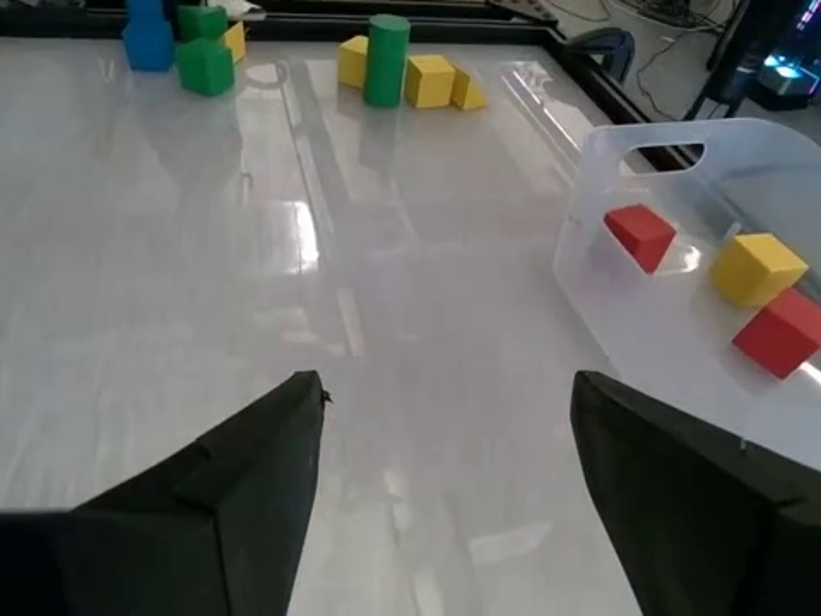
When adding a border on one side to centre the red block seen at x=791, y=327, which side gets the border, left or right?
Right.

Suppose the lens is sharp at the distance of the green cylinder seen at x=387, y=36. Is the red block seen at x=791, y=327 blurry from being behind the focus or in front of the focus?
In front of the focus.

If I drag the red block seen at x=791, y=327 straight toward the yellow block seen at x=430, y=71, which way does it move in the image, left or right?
Left.

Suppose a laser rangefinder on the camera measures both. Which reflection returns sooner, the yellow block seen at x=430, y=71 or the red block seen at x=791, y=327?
The red block.

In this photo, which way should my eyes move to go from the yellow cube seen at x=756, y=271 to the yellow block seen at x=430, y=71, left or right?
Left.

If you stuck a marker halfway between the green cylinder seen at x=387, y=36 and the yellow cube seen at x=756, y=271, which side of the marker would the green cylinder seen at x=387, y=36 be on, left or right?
Left.

